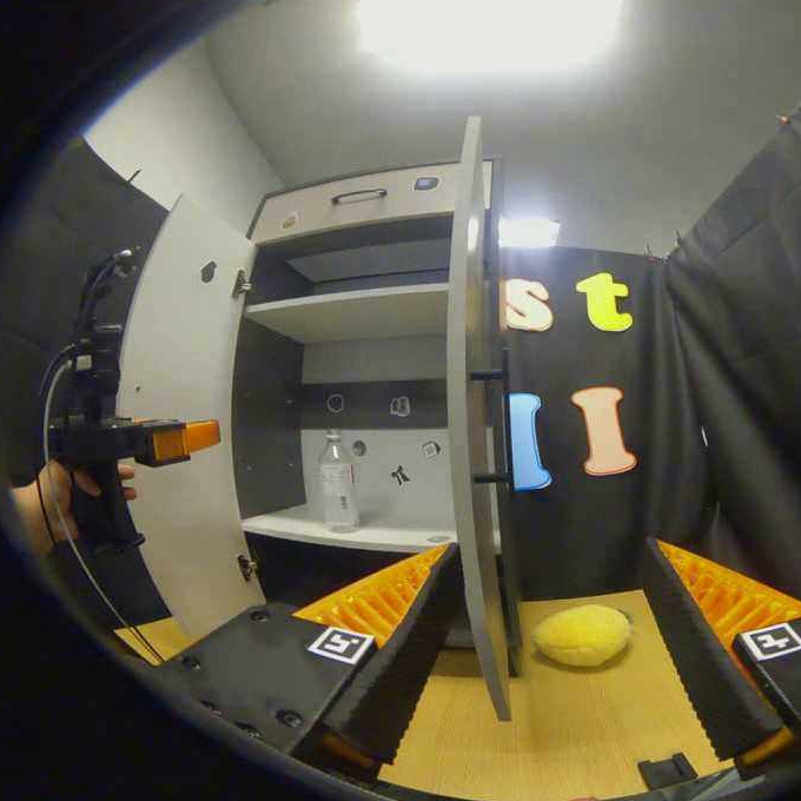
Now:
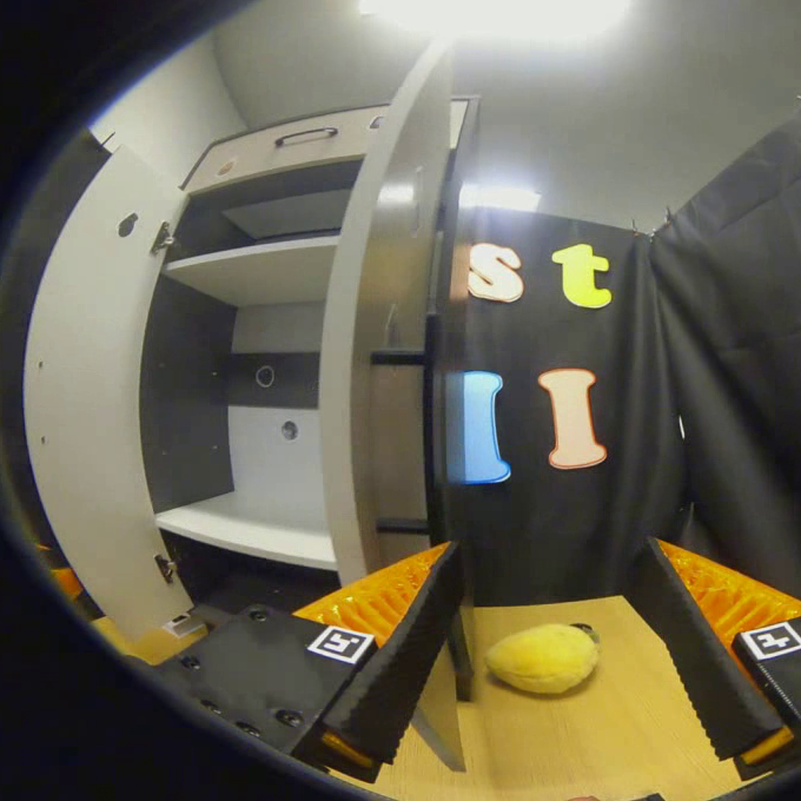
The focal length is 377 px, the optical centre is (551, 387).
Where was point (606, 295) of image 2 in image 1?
[627, 318]
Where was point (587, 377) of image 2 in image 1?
[614, 393]
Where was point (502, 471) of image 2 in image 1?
[544, 479]
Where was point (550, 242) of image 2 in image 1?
[574, 273]
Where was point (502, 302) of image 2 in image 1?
[535, 331]
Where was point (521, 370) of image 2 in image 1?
[556, 390]
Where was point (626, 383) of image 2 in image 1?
[651, 397]
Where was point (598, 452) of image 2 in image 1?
[629, 460]
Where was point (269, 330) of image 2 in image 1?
[335, 363]
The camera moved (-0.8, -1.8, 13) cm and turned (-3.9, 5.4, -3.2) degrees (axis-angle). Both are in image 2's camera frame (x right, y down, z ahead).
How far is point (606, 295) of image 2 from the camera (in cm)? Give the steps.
In image 1: (627, 318)
Lens distortion: too large to triangulate
Estimated depth: about 117.5 cm
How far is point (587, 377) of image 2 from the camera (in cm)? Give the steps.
In image 1: (614, 393)
Lens distortion: small
With the camera's turn undone = (614, 393) rotated by (3.9, -5.4, 3.2) degrees = (578, 370)
Parallax in x = 578 - 587 = -9 px, too small to triangulate
Estimated depth: about 107.5 cm
